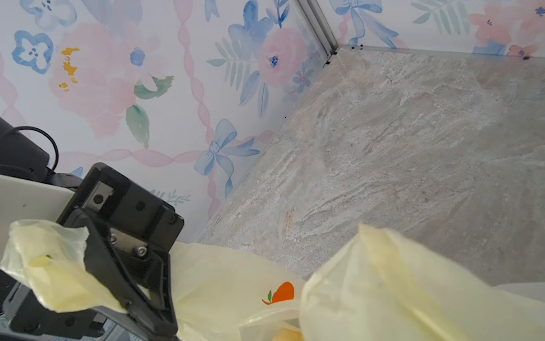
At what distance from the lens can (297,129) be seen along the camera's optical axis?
732 millimetres

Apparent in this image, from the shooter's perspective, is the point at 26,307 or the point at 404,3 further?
the point at 404,3

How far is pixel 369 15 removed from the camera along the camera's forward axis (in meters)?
0.682

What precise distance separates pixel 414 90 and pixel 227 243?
474 millimetres

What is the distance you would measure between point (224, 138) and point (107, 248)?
2.060 feet

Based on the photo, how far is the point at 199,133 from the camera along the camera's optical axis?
73.2 cm

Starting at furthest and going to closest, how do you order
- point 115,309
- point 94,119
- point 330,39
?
point 330,39 > point 94,119 > point 115,309

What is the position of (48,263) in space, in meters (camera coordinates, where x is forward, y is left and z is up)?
(0.129, 0.100, -0.039)

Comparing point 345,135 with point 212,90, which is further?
point 212,90

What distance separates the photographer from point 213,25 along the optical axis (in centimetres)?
67.6

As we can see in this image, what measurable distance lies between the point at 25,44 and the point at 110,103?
5.85 inches

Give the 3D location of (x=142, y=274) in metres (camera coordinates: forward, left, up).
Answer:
(0.187, 0.083, -0.062)

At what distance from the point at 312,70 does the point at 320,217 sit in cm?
44.5

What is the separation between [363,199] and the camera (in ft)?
1.743

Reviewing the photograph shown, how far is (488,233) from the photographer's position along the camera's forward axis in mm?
399

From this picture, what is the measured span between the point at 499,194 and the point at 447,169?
0.247 ft

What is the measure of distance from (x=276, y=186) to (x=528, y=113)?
432 millimetres

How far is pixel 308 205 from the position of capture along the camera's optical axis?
0.593 metres

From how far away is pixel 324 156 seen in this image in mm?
637

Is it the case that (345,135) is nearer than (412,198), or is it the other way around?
(412,198)

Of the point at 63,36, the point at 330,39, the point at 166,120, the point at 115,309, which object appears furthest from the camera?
the point at 330,39

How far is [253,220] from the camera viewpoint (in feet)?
2.166

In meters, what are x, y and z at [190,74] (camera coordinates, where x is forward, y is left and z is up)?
(0.678, 0.181, 0.192)
